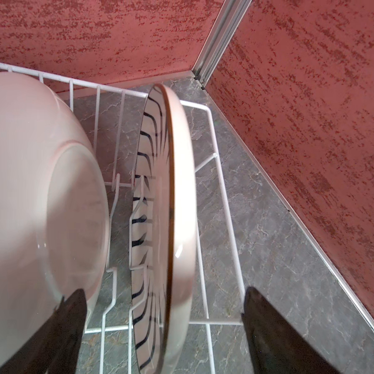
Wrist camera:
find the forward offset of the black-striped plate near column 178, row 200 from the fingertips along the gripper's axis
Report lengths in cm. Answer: about 1.9 cm
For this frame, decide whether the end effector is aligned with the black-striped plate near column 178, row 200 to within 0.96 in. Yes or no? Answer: no
